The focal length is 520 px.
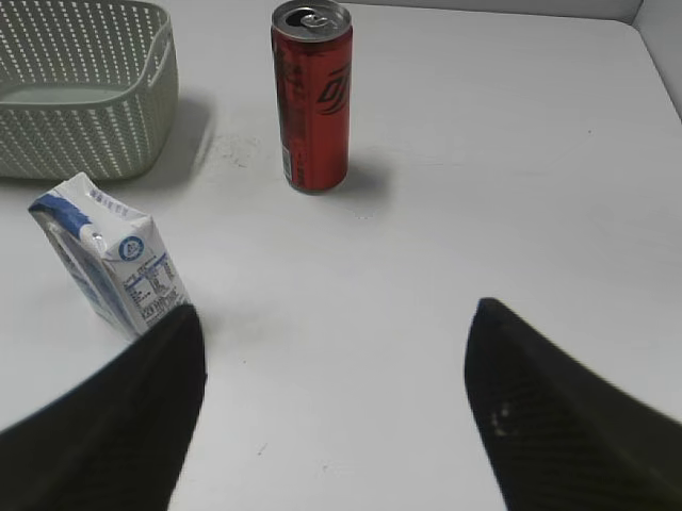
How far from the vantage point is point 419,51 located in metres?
0.571

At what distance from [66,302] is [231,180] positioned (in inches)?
6.06

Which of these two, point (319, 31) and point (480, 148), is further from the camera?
point (480, 148)

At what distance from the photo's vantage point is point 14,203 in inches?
16.54

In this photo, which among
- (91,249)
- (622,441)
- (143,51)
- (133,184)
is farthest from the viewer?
(143,51)

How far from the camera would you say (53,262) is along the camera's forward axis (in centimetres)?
38.2

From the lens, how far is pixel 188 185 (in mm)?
434

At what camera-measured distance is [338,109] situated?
0.361 metres

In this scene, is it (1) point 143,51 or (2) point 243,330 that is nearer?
(2) point 243,330

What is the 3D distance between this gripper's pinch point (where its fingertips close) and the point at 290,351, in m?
0.221

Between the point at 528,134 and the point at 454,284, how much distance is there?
19.0 centimetres

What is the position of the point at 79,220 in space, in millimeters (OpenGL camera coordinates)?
(-135, 8, -269)

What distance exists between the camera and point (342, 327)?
1.133 ft

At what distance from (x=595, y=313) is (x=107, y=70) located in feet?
1.555

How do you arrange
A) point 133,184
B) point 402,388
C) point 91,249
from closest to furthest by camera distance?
point 91,249 → point 402,388 → point 133,184

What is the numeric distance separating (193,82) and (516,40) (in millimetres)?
353

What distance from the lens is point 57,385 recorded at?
31.9 centimetres

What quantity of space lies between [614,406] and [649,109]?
1.701ft

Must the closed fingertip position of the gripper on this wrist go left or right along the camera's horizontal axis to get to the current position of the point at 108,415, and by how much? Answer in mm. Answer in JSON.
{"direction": "left", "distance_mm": 32}

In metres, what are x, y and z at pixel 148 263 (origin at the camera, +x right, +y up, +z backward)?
(-0.105, -0.015, -0.282)

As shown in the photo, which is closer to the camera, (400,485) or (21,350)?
(400,485)

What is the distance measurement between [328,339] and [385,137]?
0.213 meters

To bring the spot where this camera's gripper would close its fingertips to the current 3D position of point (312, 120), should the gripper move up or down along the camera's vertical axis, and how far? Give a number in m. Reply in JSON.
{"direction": "up", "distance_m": 0.105}

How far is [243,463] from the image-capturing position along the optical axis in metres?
0.290

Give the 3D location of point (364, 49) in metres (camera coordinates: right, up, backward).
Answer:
(0.024, 0.203, -0.572)

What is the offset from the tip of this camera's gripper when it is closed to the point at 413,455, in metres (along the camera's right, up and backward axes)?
(0.041, -0.097, -0.172)

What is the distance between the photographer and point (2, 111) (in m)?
0.359
